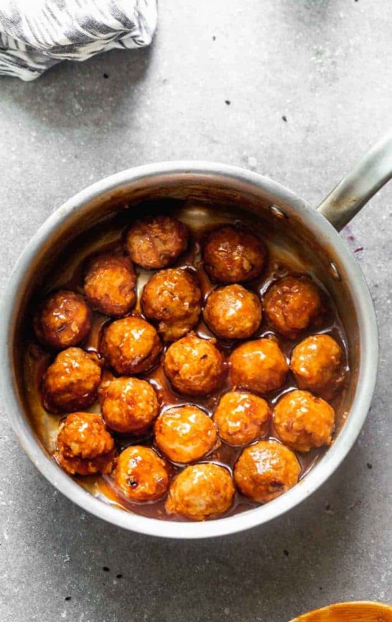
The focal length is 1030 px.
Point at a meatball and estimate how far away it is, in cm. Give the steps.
Position in the image: (172, 302)
Endpoints: (170, 268), (175, 340)
Size in pixels = √((175 − 170)² + (340 − 268)²) = 72 px
True size ≈ 4.1 cm
Distance from the camera = focal length × true size / size in pixels = 1030 × 4.1 / 72 = 58.7 cm
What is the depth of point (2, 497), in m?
0.61
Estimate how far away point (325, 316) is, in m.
0.60
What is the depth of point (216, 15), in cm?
63.7
